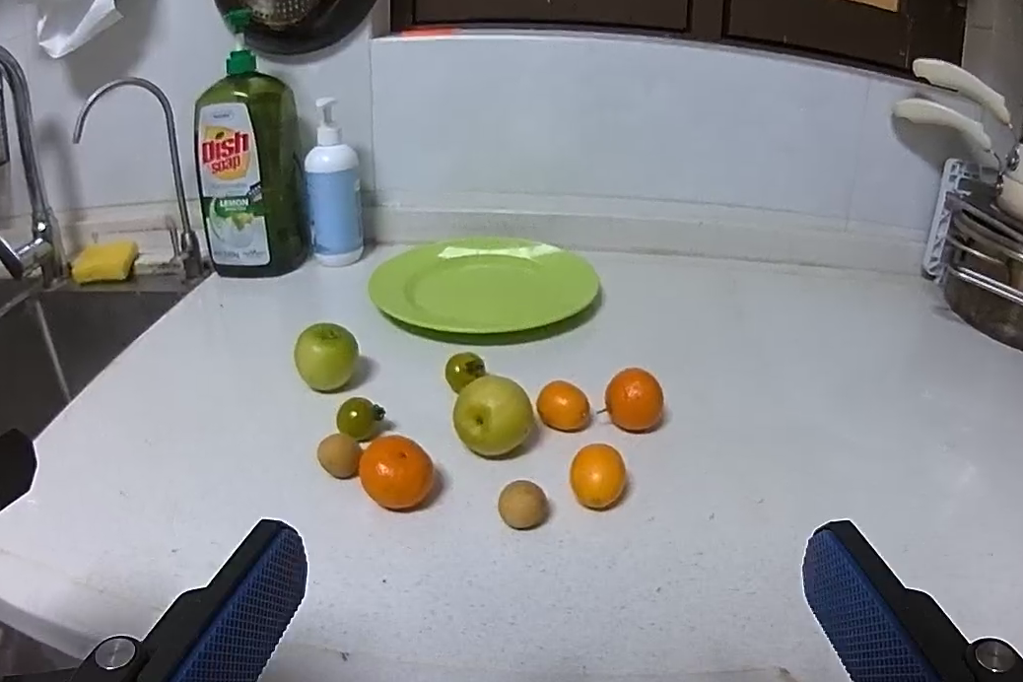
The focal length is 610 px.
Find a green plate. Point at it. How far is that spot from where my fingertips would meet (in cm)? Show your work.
Where the fingertips would meet: at (558, 510), depth ≈ 12.9 cm
Green plate: at (460, 285), depth ≈ 60.3 cm
Forward = object depth − fingertip depth = 60.3 − 12.9 = 47.4 cm
Right of the fingertips ≈ -9.4 cm
Down from the fingertips ≈ -9.4 cm
Straight-line distance = √(forward² + right² + down²) = √(47.4² + (-9.4)² + (-9.4)²) = 49.2 cm
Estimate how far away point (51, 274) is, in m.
0.644
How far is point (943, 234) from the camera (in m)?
0.658
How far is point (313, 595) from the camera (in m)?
0.273
